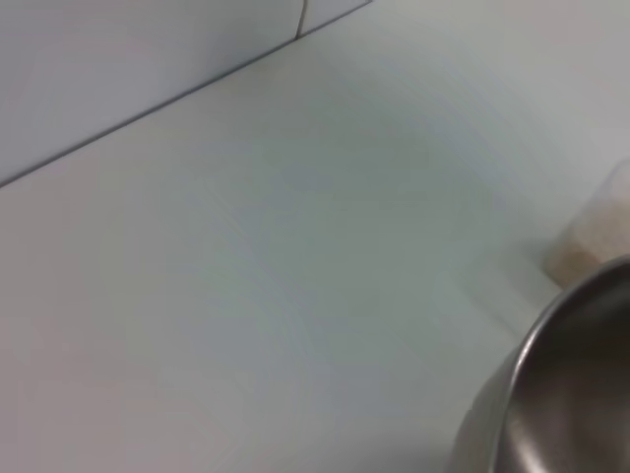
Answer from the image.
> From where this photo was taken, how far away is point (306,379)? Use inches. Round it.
12 in
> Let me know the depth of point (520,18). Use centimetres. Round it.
54 cm
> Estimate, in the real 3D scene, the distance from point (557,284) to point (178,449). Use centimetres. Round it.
25 cm
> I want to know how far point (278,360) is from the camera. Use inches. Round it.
12 in
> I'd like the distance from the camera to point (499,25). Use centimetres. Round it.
53 cm
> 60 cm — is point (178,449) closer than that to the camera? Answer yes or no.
yes
